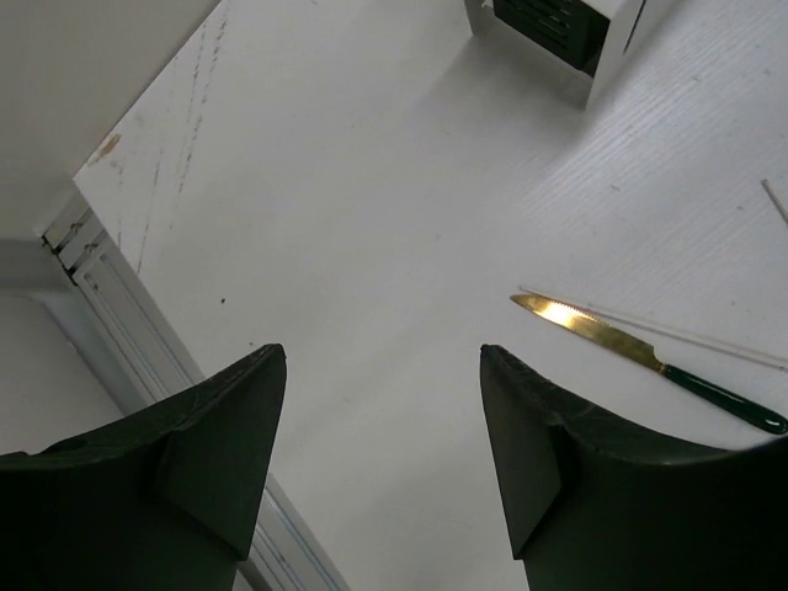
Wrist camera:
Measured left/right from the fingertips, the gold knife sits twelve centimetres to the right.
To be level with the gold knife, the gripper must still advance fourteen centimetres.
